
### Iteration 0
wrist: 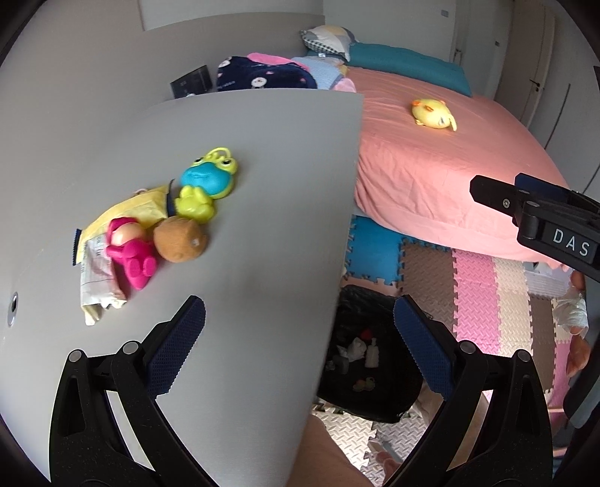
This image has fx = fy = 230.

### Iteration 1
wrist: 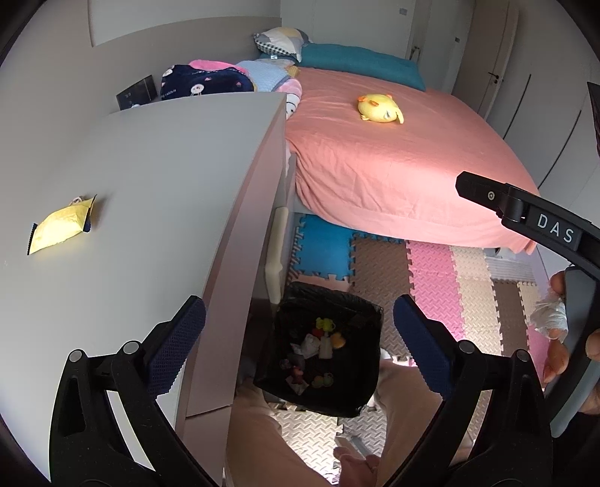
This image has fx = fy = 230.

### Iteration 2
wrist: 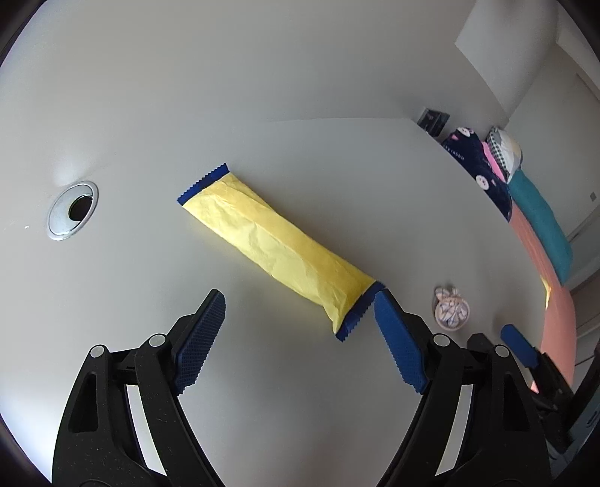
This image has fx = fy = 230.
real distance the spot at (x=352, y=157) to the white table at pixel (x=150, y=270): 24.3 centimeters
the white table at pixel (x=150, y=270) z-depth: 13.4 centimeters
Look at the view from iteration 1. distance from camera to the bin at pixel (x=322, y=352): 76.0 centimeters
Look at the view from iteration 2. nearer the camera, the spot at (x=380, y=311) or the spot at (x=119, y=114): the spot at (x=380, y=311)
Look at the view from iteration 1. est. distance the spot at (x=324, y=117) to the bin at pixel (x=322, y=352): 93.5 centimeters
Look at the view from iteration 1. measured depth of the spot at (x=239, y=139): 26.9 centimeters
